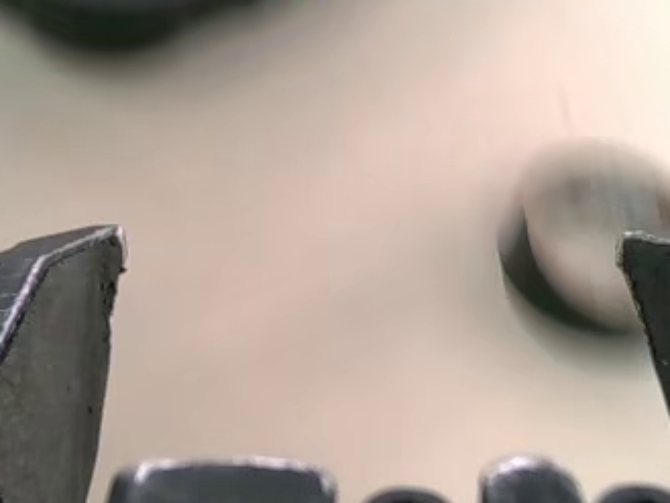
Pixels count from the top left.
Checking the spot at (255, 37) against the spot at (508, 251), the farther from the camera turns out to be the spot at (255, 37).
The spot at (587, 188) is at a depth of 20.3 centimeters.
The distance between the lens and the spot at (1, 410) is 6.3 centimeters.
From the lens, the spot at (546, 194) is about 19.9 centimeters away.
The distance between the lens and the spot at (159, 33) is 22.6 centimeters.
The range from the camera to the spot at (605, 198) is 20.2 centimeters.
The segment joining the spot at (587, 188) and the spot at (255, 37) has a length of 10.5 centimeters.
